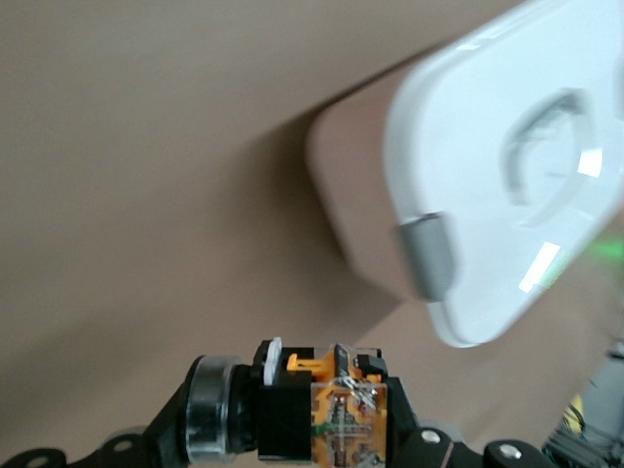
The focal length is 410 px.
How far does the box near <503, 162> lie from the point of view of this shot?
The camera is 12.4 in from the box near <503, 162>.
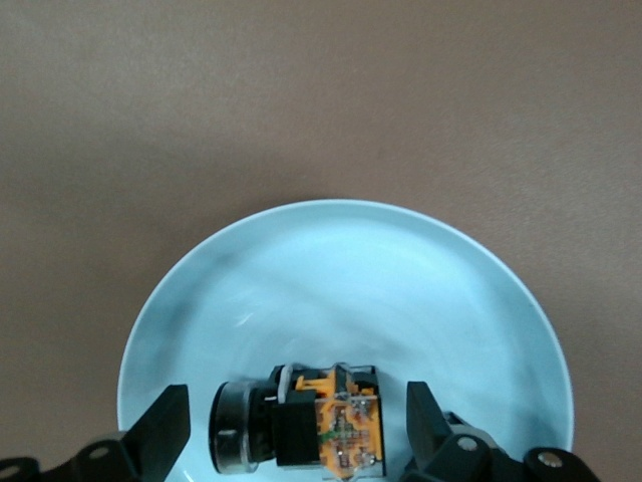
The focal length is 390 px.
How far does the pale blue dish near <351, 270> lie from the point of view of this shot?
The camera is 6.4 in from the pale blue dish near <351, 270>.
